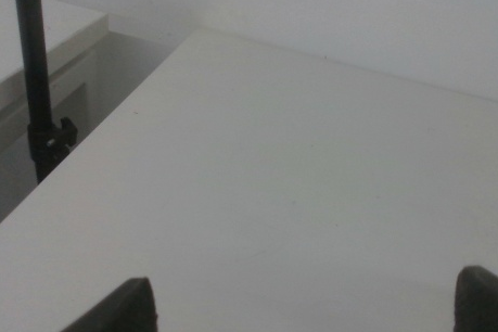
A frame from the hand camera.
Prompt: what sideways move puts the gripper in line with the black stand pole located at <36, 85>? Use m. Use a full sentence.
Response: The lateral move that lines the hand up with the black stand pole located at <36, 85> is 0.199 meters left.

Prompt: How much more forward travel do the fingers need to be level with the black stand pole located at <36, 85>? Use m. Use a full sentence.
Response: In the gripper's forward direction, the gap from the tips to the black stand pole located at <36, 85> measures 0.279 meters.

